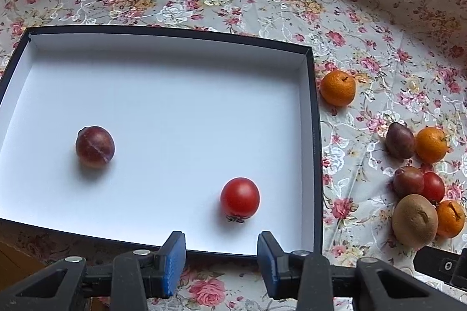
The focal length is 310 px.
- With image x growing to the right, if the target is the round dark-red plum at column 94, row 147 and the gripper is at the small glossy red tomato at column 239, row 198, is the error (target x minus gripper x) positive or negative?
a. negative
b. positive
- a. negative
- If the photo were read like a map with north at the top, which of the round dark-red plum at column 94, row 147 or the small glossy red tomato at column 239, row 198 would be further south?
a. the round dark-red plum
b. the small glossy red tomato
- b. the small glossy red tomato
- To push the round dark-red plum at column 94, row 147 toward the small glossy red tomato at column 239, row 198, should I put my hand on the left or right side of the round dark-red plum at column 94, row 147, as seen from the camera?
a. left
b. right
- a. left
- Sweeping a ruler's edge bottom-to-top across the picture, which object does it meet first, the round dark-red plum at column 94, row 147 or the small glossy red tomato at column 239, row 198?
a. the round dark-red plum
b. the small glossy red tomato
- b. the small glossy red tomato
